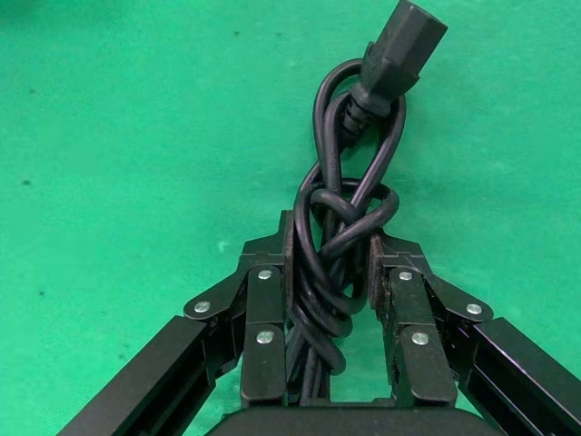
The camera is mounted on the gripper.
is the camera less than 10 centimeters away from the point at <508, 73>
no
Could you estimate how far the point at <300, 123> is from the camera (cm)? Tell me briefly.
It's 17.1 centimeters away.
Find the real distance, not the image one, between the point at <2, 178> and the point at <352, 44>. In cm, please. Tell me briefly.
Around 17.2 centimeters, point to point.
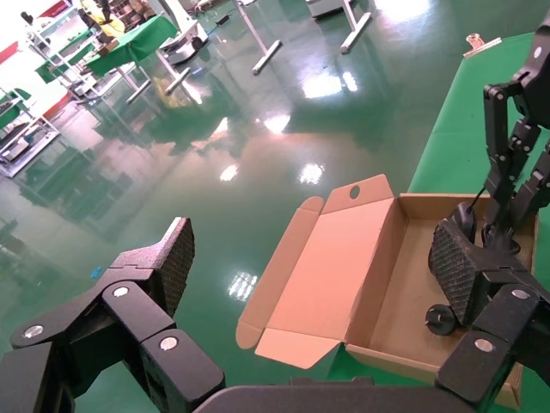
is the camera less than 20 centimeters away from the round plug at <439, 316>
no
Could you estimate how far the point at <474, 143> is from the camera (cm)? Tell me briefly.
It's 60.5 centimeters away.
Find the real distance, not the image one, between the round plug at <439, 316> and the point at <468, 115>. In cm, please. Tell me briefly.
Around 40.0 centimeters, point to point.
